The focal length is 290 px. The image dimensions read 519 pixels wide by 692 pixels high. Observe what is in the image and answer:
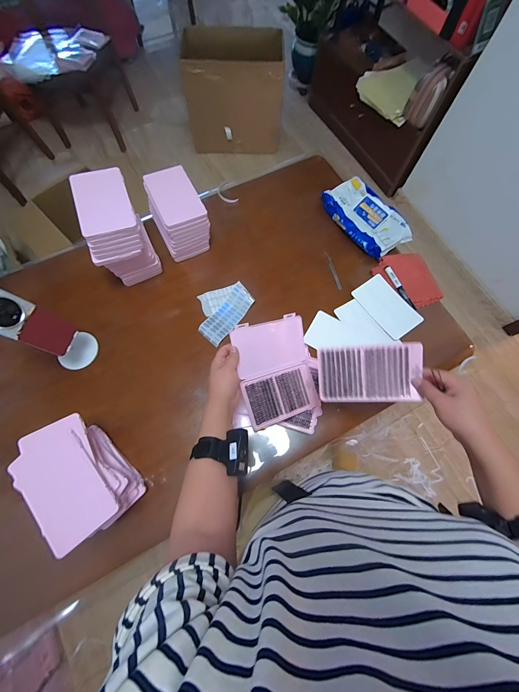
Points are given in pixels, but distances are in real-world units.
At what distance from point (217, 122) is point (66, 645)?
2840 mm

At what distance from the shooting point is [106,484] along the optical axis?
0.517m

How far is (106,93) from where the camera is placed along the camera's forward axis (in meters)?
1.928

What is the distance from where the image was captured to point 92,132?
206.8 centimetres

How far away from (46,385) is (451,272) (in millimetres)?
2071

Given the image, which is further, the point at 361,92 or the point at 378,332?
the point at 361,92

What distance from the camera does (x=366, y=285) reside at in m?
0.791

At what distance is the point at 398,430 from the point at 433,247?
115.6cm

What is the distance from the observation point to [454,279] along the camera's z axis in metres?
1.745

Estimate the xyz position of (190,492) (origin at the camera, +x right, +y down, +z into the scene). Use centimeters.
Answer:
(-10.4, 22.0, 43.1)

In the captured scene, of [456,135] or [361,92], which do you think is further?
[361,92]

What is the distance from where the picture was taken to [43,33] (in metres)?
1.789

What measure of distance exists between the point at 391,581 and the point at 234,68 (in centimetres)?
232.1

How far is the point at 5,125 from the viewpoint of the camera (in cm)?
189.3

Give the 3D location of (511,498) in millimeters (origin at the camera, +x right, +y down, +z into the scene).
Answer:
(335, 202, 380)

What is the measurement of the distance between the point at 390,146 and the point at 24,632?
2908 mm

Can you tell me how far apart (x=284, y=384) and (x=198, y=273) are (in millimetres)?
407

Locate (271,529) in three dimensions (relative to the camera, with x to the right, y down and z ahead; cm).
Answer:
(1.3, 20.5, 32.1)

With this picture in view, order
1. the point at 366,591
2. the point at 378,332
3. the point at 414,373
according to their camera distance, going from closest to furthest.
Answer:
the point at 366,591 < the point at 414,373 < the point at 378,332

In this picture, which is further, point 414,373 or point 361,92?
point 361,92

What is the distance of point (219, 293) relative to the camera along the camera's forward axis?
0.795 metres

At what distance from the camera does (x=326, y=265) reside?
82.4 centimetres

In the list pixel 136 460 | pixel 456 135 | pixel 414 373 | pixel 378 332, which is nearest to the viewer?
pixel 414 373
